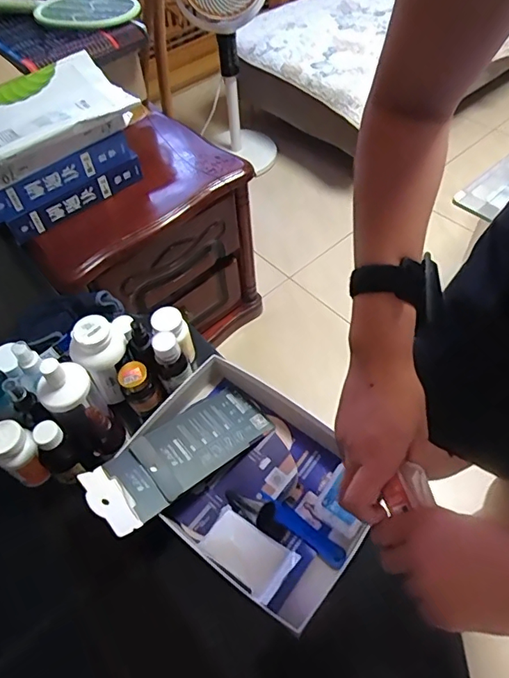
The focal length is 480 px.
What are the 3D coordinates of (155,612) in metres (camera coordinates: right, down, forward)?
(-0.220, 0.600, 1.106)

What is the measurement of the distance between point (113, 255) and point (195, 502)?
53.1cm

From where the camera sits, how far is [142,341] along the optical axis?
0.651 meters

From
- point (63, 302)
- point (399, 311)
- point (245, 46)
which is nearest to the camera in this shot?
point (399, 311)

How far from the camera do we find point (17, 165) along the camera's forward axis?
2.730ft

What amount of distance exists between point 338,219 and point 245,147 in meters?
0.511

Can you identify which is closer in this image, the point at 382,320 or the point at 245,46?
the point at 382,320

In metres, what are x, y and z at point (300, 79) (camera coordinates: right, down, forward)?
(0.164, -0.914, 1.634)

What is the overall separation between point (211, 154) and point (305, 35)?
0.939m

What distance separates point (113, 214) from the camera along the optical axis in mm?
1087

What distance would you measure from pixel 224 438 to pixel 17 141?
2.122 feet

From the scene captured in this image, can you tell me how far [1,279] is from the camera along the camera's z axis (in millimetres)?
967

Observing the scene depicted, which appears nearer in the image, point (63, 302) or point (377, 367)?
point (377, 367)

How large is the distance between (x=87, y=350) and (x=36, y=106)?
23.89 inches

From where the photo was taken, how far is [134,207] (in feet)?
3.700

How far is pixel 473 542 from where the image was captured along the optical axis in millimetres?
359

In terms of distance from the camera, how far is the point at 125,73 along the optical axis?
3.535ft

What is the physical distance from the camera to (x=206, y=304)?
131.2 centimetres

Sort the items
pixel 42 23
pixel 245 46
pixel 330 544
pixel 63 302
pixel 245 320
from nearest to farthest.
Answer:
pixel 330 544
pixel 63 302
pixel 42 23
pixel 245 320
pixel 245 46

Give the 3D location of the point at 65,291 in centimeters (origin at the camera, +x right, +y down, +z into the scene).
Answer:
(-36.8, -9.2, 91.4)

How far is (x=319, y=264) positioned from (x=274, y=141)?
666mm

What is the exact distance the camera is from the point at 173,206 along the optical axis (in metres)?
1.009

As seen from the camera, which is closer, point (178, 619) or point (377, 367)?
point (377, 367)
